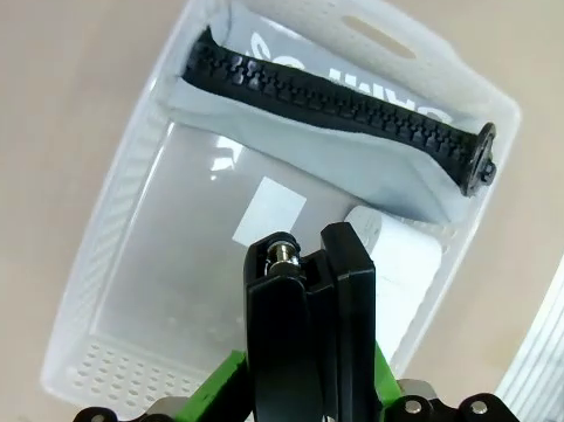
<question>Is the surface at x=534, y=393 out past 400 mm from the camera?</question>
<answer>Yes.</answer>
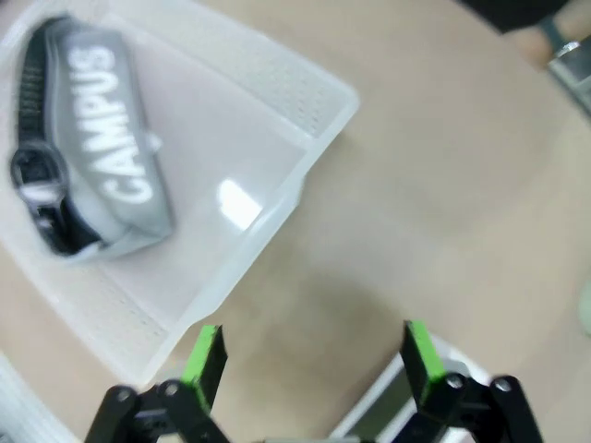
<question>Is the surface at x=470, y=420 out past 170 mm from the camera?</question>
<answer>No.</answer>
